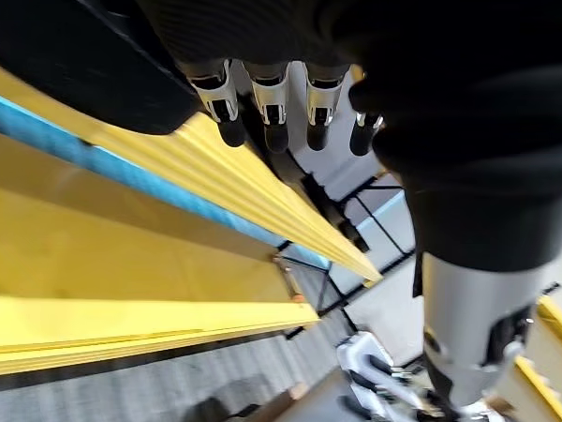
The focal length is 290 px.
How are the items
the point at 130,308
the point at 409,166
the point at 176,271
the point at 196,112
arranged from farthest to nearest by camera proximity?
the point at 176,271 → the point at 130,308 → the point at 196,112 → the point at 409,166

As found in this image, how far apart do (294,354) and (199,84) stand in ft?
4.388

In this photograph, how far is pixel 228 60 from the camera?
0.366 ft

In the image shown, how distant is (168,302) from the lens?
0.574m

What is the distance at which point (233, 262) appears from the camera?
98.5 centimetres

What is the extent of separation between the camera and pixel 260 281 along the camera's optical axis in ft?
3.494

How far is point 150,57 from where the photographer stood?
0.127 m

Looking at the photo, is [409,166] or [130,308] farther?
[130,308]

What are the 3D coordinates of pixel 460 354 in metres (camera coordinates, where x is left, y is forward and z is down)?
(-0.063, 0.099, 0.050)

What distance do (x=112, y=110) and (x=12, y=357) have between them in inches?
12.24

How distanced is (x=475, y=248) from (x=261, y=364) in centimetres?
107.8

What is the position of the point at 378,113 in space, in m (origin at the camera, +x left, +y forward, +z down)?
(-0.022, 0.068, -0.022)

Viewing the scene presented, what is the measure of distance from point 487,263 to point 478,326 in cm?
3.0

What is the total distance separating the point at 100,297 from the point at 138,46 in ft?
1.434

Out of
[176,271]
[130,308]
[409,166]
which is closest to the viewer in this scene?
[409,166]

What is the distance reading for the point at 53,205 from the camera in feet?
1.627

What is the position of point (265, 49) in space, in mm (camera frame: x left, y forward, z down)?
(4, 81, -43)

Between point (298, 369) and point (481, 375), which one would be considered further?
point (298, 369)

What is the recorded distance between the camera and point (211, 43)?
8.3 centimetres

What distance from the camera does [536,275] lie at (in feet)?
0.231

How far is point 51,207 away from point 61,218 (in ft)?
0.069

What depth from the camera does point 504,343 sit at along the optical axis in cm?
8.8
